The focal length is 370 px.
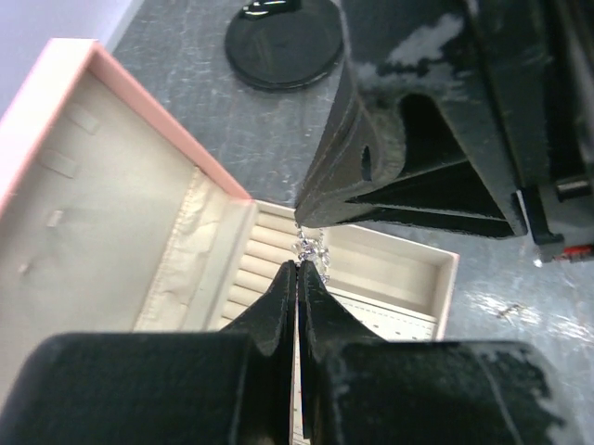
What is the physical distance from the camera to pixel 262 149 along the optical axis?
1.352 ft

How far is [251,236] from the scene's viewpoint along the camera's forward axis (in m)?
0.311

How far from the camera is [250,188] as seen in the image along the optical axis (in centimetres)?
39.9

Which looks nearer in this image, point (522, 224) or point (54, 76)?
point (522, 224)

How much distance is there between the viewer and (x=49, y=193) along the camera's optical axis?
16.8 centimetres

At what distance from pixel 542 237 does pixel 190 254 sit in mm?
233

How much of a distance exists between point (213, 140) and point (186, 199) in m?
0.183

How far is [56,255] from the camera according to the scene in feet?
0.583

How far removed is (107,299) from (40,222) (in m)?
0.065

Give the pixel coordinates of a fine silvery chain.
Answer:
(313, 248)

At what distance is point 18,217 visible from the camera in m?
0.156

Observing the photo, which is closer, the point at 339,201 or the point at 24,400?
the point at 24,400

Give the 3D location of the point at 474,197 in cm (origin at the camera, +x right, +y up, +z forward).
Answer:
(4.7, 0.7, 9.9)

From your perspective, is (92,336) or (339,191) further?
(339,191)

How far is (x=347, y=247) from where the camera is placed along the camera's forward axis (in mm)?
322

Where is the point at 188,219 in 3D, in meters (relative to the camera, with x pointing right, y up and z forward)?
(-0.082, 0.003, 0.263)

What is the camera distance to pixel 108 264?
208mm

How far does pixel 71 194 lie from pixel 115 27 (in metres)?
0.431
